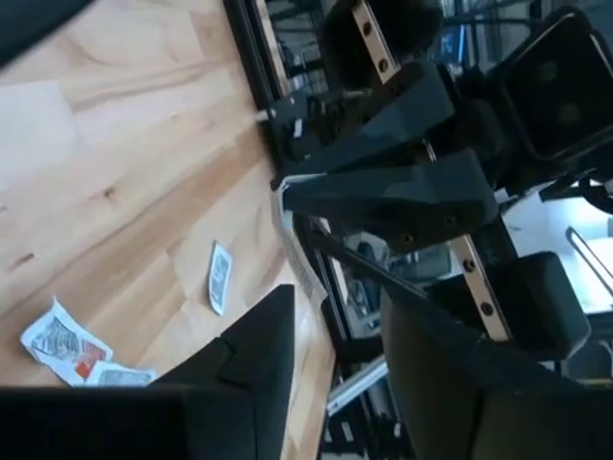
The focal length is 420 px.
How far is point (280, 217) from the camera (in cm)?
14.3
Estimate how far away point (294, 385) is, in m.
0.510
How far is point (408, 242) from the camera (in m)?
0.184
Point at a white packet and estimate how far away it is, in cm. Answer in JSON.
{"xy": [58, 340], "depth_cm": 21.3}
